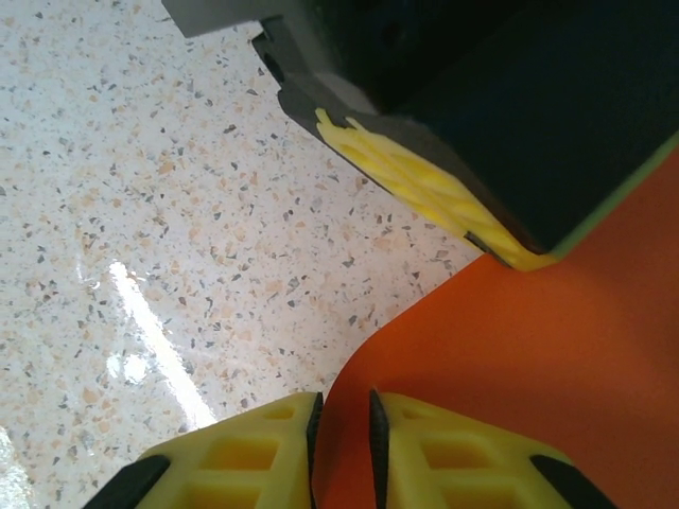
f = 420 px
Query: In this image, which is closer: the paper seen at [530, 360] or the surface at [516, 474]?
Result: surface at [516, 474]
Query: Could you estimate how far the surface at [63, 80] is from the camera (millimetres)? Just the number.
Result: 145
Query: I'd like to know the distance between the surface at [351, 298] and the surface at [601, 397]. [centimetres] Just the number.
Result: 7.4
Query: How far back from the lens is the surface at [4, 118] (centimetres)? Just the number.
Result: 14.5
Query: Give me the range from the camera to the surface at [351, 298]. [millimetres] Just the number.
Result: 125
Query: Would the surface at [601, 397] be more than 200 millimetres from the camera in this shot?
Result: no
